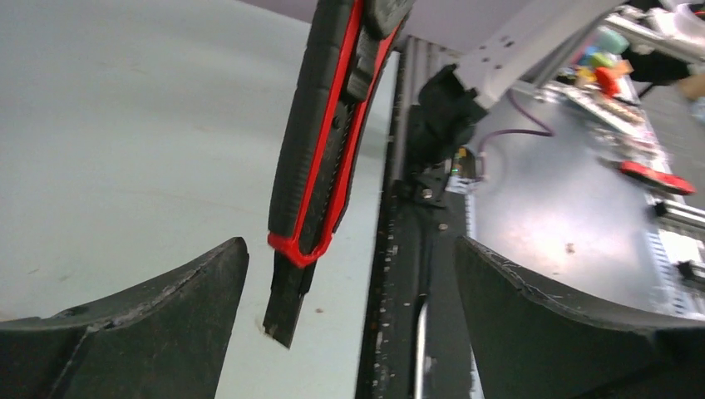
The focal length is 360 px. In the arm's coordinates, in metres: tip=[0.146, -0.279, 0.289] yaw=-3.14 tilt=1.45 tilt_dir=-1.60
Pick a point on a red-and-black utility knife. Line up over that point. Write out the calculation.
Red-and-black utility knife: pixel (356, 25)
Spot straight below the gripper: (287, 354)
Gap right in the image ≈ -0.011 m (as if seen from straight overhead; perspective puts the point's pixel right of the landing spot)
Gap up in the image ≈ 0.060 m
Image right, in the arm's axes = (cos(yaw), sin(yaw)) = (cos(-3.14), sin(-3.14)) = (-1.000, -0.002)
Image up, in the arm's axes = (-sin(yaw), cos(yaw)) = (0.002, -1.000)
Move = gap right · image right + gap up · image up = -0.011 · (-1.000, -0.002) + 0.060 · (0.002, -1.000) = (0.011, -0.060) m
New position = tip + move = (0.146, -0.279) + (0.011, -0.060) = (0.157, -0.339) m
Distance to move = √(0.011² + (-0.060)²) = 0.061 m
Lined up before moving (within 0.02 m)? 0.061 ≥ 0.02, so no
